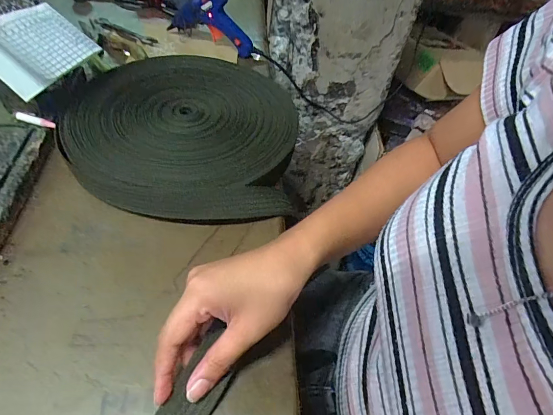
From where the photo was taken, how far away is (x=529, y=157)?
0.561ft

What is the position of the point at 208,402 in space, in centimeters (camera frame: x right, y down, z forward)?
(-4.7, 13.5, 25.6)

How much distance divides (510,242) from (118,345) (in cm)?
27.0

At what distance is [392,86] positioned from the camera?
59.9 centimetres

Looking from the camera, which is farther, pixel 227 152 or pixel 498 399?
pixel 227 152

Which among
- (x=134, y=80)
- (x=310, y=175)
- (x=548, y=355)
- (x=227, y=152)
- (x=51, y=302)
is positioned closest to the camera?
(x=548, y=355)

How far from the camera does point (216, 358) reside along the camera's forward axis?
24.7 centimetres

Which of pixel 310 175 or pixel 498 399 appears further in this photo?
pixel 310 175

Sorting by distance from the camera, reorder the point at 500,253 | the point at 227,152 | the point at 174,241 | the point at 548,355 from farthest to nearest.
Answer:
the point at 227,152 → the point at 174,241 → the point at 500,253 → the point at 548,355

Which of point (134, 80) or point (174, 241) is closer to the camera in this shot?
point (174, 241)

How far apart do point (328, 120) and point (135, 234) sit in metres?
0.422

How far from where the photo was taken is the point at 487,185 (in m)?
0.184

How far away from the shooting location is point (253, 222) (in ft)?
1.189

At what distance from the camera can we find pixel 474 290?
169mm

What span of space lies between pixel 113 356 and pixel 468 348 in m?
0.241

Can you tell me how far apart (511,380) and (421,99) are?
0.690 metres

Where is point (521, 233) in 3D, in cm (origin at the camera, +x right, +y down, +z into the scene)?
(11.1, 1.2, 15.8)

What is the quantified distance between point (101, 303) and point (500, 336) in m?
0.279

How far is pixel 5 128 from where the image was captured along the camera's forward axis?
0.392 m

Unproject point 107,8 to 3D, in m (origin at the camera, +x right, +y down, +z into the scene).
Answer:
(-0.309, -0.366, 0.653)

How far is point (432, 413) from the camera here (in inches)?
6.50

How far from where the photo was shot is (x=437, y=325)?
6.98 inches

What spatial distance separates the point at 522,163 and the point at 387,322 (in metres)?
0.113
